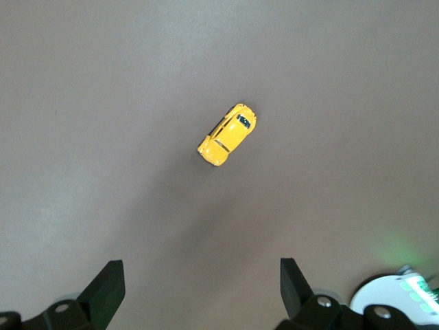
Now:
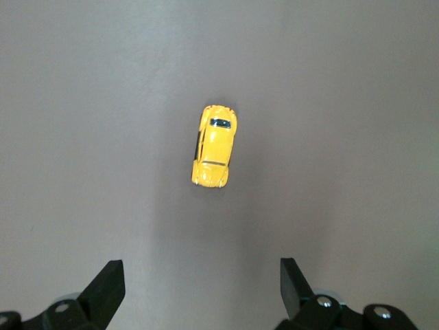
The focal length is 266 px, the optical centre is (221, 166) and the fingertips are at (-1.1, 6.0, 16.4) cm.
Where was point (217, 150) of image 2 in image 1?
[230, 138]
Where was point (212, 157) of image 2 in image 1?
[224, 141]
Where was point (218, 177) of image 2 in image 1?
[217, 158]
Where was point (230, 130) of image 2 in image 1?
[246, 130]
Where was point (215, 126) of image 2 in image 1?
[238, 120]
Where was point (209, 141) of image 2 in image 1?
[228, 129]
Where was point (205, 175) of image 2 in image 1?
[209, 150]
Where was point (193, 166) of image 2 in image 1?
[205, 139]
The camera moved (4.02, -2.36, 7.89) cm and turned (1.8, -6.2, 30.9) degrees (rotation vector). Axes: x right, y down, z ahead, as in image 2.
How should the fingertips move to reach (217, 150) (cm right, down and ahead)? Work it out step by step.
Same point in image 1: (230, 138)
Lens distortion: small
With the camera's turn undone = (230, 138) rotated by (-1.8, 6.2, -30.9) degrees = (244, 138)
Shift in x = 244 - 217 = 27 px
Pixels from centre = 244 - 221 = 23 px
Depth = (focal length * move right - pixels from centre * move ahead) / shift = (266 * 4.02 - 23 * 7.89) / 27 = (1069.32 - 181.47) / 27 = 887.85 / 27 = 32.9 cm
Right of the camera = (x - centre x) * depth / focal length = (217 - 221) * 32.9 / 266 = -0.5 cm
Down from the camera = (y - centre y) * depth / focal length = (150 - 166) * 32.9 / 266 = -2.0 cm
Offset = (right, down, depth) - fingertips = (-0.5, -2.0, 32.9) - (-1.1, 6.0, 16.4) = (0.6, -8.0, 16.5) cm
Between the fingers? no
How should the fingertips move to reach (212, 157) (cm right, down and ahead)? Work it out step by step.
Same point in image 1: (224, 141)
Lens distortion: small
With the camera's turn undone = (224, 141) rotated by (-1.8, 6.2, -30.9) degrees = (240, 143)
Shift in x = 240 - 212 = 28 px
Pixels from centre = 240 - 221 = 19 px
Depth = (focal length * move right - pixels from centre * move ahead) / shift = (266 * 4.02 - 19 * 7.89) / 28 = (1069.32 - 149.91) / 28 = 919.41 / 28 = 32.8 cm
Right of the camera = (x - centre x) * depth / focal length = (212 - 221) * 32.8 / 266 = -1.1 cm
Down from the camera = (y - centre y) * depth / focal length = (157 - 166) * 32.8 / 266 = -1.1 cm
Offset = (right, down, depth) - fingertips = (-1.1, -1.1, 32.8) - (-1.1, 6.0, 16.4) = (0.0, -7.1, 16.4) cm
Between the fingers? no
